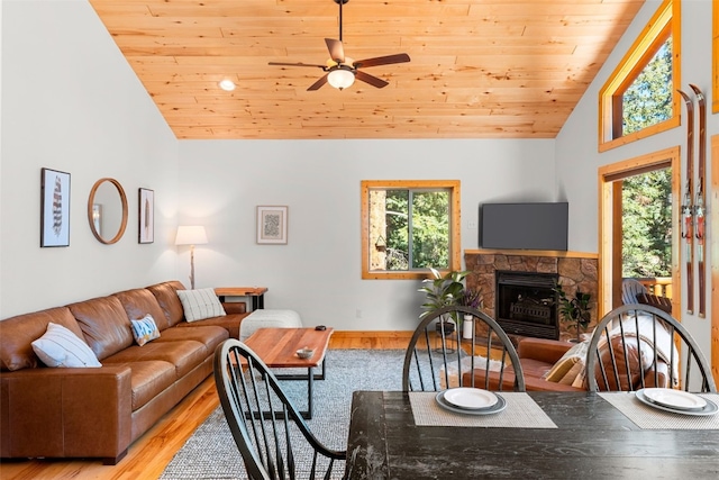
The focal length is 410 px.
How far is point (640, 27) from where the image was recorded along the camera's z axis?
3.79m

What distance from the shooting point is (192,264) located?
5.56m

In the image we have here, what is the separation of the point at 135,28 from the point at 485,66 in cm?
356

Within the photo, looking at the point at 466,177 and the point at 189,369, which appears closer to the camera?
the point at 189,369

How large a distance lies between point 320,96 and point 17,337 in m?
3.64

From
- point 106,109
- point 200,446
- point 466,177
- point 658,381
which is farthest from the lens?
point 466,177

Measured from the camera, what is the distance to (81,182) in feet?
12.2

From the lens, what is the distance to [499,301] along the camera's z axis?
541 cm

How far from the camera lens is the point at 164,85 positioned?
15.5 ft

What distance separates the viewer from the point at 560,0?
3662mm

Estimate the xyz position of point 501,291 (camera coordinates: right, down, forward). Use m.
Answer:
(1.87, 0.68, 5.40)

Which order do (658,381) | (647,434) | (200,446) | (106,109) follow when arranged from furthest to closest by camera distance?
(106,109) > (200,446) > (658,381) > (647,434)

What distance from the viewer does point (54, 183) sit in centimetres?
333

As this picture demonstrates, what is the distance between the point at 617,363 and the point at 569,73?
350 centimetres

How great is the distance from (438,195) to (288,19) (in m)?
3.02

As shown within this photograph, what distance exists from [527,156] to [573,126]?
67 centimetres

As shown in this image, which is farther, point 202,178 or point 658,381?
point 202,178

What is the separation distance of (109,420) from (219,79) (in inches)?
141

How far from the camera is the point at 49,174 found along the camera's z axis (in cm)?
328

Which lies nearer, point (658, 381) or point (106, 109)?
point (658, 381)

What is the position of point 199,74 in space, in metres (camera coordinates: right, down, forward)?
(-1.76, -1.82, 4.53)

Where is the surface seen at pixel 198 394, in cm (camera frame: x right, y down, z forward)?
(-143, 136, 364)

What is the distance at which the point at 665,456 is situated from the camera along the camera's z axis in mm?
1145
